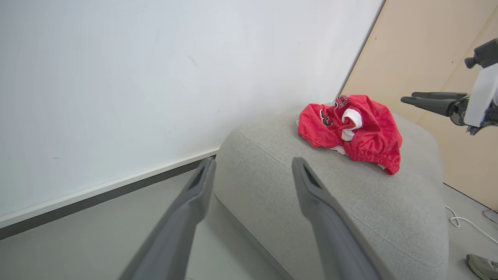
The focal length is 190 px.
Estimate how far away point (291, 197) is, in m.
0.405
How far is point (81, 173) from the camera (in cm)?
49.7
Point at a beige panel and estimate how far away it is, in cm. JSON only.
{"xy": [428, 39], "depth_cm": 111.2}
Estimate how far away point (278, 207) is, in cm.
42.4
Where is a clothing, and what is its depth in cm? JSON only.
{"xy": [349, 124], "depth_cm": 42.9}
